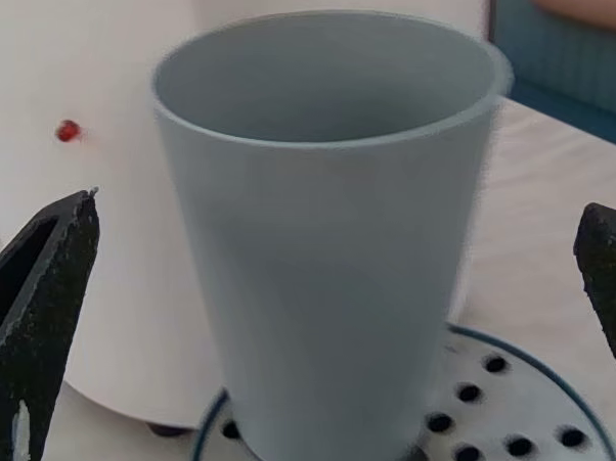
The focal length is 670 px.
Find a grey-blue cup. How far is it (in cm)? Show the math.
Pixel: (328, 106)
Endpoints: (241, 433), (349, 11)
Size in the image = √((349 − 241)² + (433 − 11)²) = 436 px
True size ≈ 12.1 cm
Distance from the camera = focal length × true size / size in the image = 670 × 12.1 / 436 = 18.6 cm
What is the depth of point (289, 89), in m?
0.183
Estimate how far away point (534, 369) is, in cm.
21.4
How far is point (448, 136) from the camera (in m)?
0.122
